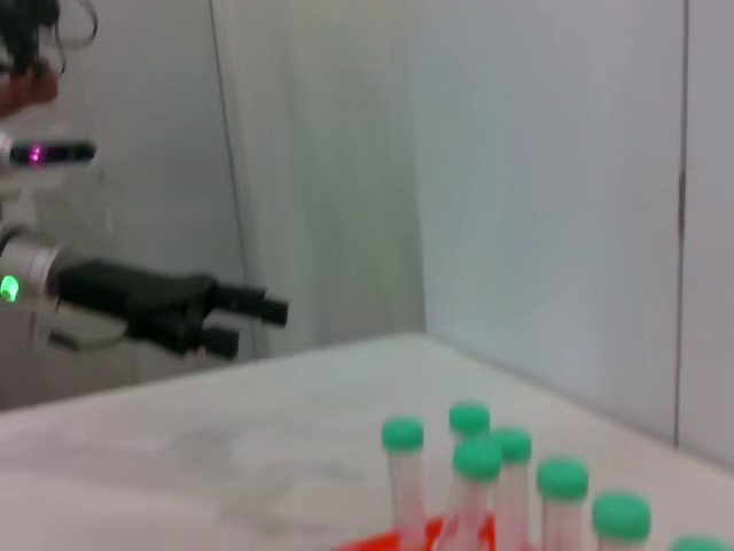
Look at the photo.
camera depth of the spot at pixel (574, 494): 27.8 cm
